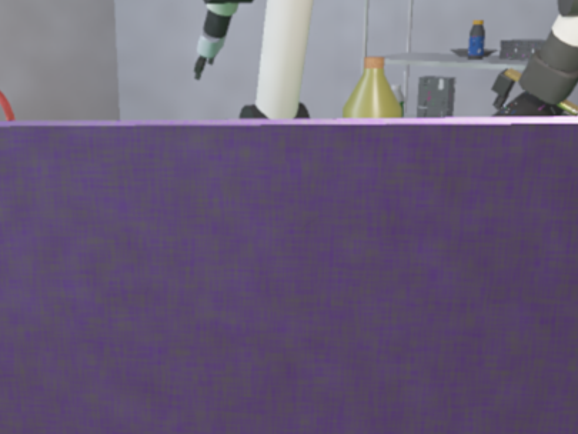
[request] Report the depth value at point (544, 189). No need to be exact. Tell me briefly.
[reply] It's about 44 centimetres away.
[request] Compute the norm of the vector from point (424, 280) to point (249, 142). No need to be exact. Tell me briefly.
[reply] Around 16 centimetres.
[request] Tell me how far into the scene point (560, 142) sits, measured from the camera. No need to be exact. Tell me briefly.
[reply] I'd say 43 centimetres.
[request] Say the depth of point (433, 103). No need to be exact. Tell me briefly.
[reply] 201 centimetres, roughly.
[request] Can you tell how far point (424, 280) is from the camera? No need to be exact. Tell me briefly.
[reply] Its depth is about 46 centimetres.
